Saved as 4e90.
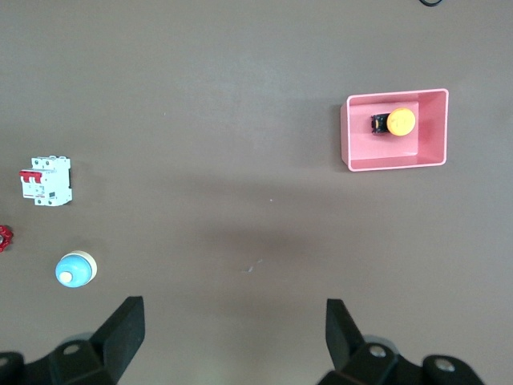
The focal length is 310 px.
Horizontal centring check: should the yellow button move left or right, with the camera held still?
left
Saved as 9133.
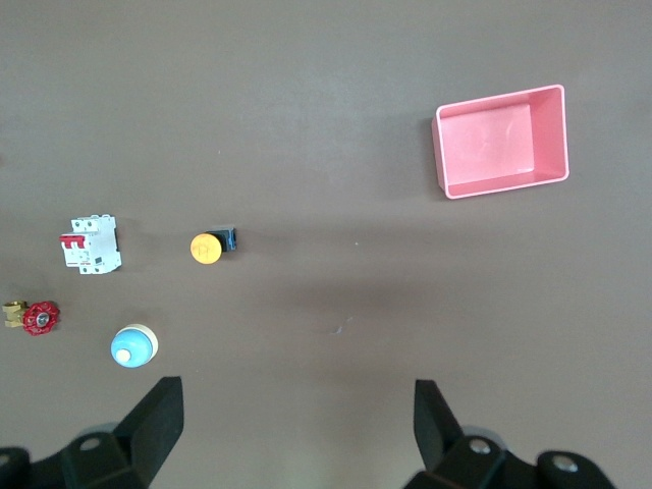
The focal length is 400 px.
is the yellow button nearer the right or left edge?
left
